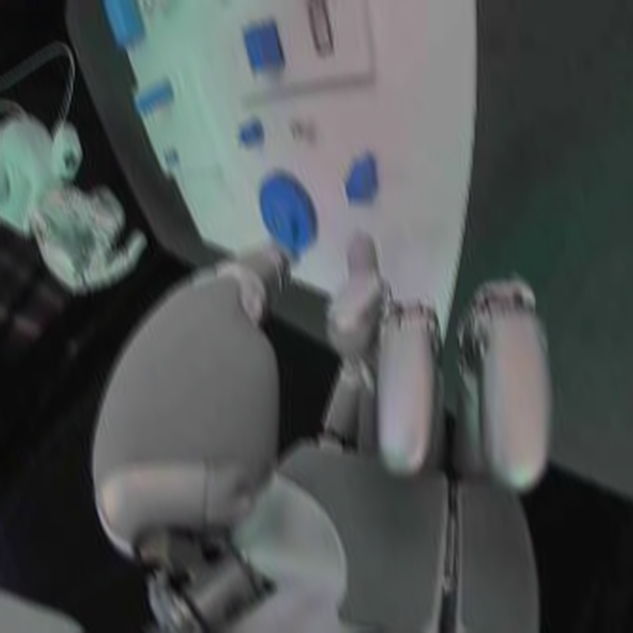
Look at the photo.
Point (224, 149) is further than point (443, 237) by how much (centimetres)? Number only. 6.8
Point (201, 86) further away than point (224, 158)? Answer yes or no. No.
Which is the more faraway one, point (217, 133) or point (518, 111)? point (217, 133)
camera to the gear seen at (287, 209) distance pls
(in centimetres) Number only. 20.0
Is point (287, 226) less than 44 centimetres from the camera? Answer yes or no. Yes.
